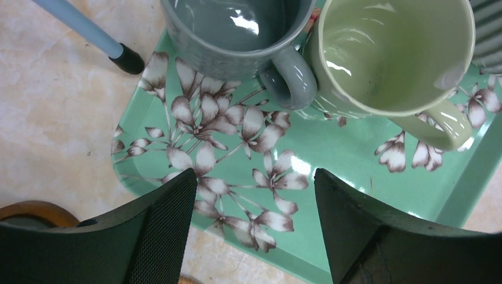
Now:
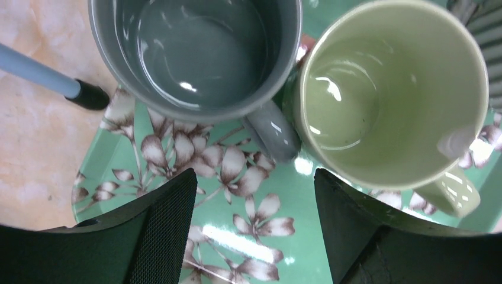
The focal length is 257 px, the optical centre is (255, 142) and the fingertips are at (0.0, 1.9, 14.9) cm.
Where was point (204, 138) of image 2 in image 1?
[227, 99]
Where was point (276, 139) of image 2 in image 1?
[297, 79]
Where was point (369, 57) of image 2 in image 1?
[372, 20]
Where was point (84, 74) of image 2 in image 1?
[123, 43]
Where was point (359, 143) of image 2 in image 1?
[366, 102]
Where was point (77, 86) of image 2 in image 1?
[120, 47]
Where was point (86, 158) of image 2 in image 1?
[124, 115]
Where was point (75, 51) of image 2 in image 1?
[116, 22]
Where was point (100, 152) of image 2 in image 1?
[136, 110]
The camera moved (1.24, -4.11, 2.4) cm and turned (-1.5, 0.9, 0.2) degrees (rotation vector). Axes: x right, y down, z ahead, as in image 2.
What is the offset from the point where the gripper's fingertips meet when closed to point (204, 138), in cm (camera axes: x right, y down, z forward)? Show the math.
In image 1: (227, 99)
Lens distortion: small
Corrected for the turn = (227, 99) rotated by (1.5, -0.9, -0.2) degrees = (223, 92)
Shift in y = 92 - 138 = -46 px
Pixels from centre = 92 - 142 = -50 px
Depth = (focal length · move down - pixels from centre · move ahead) / shift = (257 · (-4.11) - (-50) · 2.4) / (-46) = (-1056.27 - (-120)) / (-46) = -936.27 / (-46) = 20.4 cm
Right of the camera = (x - centre x) · depth / focal length = (204 - 255) · 20.4 / 257 = -4.0 cm
Down from the camera = (y - centre y) · depth / focal length = (138 - 142) · 20.4 / 257 = -0.3 cm
Offset = (right, down, depth) - fingertips = (-4.0, -0.3, 20.4) - (0.0, 1.9, 14.9) = (-4.0, -2.2, 5.5) cm
Is that point where the fingertips would close? no
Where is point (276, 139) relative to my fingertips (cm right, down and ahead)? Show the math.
In image 1: (297, 79)
Lens distortion: small
Corrected for the turn = (297, 79) rotated by (1.5, -0.9, -0.2) degrees = (293, 72)
Shift in y = 72 - 139 = -67 px
Pixels from centre = 72 - 142 = -70 px
Depth = (focal length · move down - pixels from centre · move ahead) / shift = (257 · (-4.11) - (-70) · 2.4) / (-67) = (-1056.27 - (-168)) / (-67) = -888.27 / (-67) = 13.3 cm
Right of the camera = (x - centre x) · depth / focal length = (276 - 255) · 13.3 / 257 = 1.1 cm
Down from the camera = (y - centre y) · depth / focal length = (139 - 142) · 13.3 / 257 = -0.2 cm
Offset = (right, down, depth) - fingertips = (1.1, -0.2, 13.3) - (0.0, 1.9, 14.9) = (1.1, -2.1, -1.6) cm
Is that point where the fingertips would close? no
